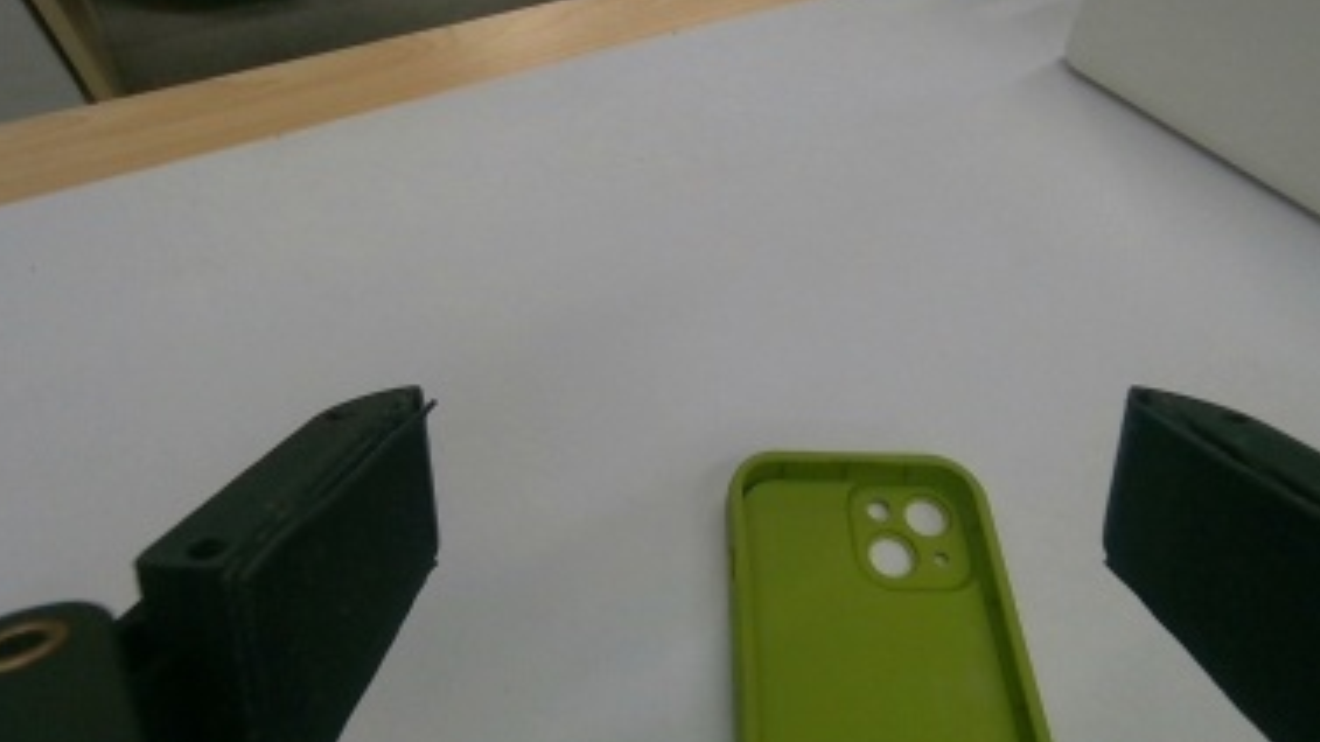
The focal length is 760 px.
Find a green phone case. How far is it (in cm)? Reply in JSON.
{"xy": [891, 705], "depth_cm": 19.4}
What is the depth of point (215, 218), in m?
0.290
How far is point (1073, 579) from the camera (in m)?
0.220
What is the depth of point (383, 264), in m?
0.281
